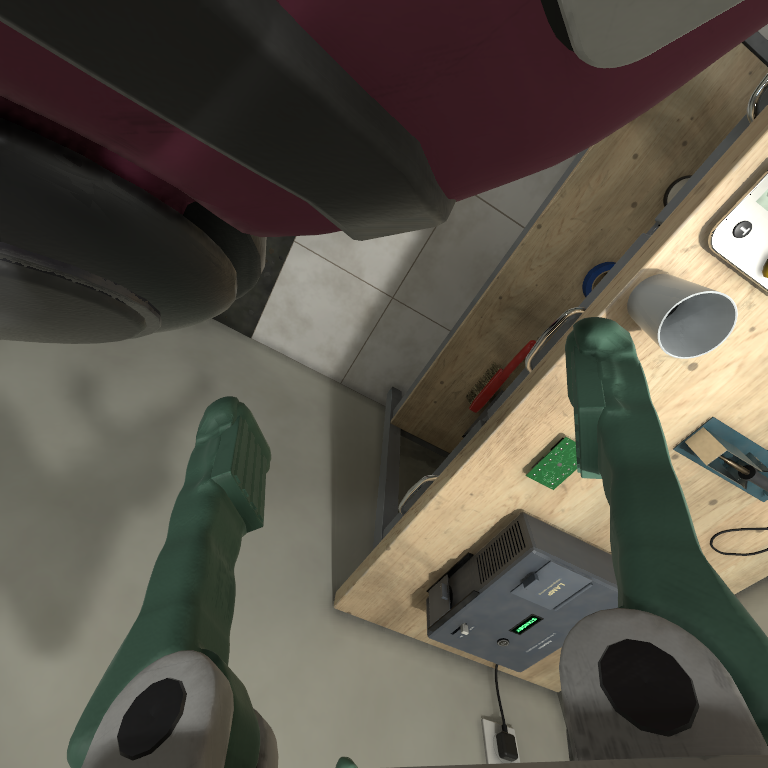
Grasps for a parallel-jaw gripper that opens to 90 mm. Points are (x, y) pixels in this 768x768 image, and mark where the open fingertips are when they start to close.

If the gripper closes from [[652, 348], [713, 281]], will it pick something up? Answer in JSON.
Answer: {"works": true}

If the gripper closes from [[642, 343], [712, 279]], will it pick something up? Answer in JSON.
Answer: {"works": true}

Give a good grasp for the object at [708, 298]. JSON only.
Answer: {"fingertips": [[648, 347], [715, 281]]}

